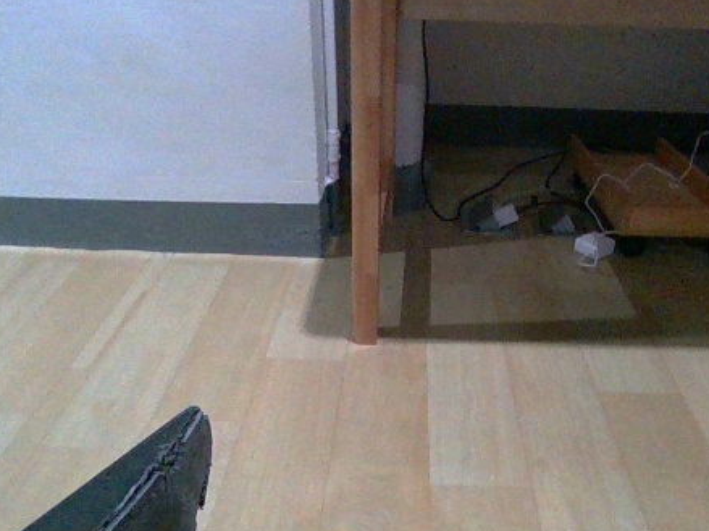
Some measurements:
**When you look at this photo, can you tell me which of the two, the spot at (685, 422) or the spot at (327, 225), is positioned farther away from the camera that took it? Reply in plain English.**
the spot at (327, 225)

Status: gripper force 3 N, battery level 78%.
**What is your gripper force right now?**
The gripper force is 3 N.

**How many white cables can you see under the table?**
You can see one white cable.

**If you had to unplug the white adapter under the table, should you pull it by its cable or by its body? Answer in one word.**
Body

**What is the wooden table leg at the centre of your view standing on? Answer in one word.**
Floor

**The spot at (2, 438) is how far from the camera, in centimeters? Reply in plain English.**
It's roughly 84.8 centimetres from the lens.

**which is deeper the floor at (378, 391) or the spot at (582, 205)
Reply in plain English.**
The spot at (582, 205) is farther.

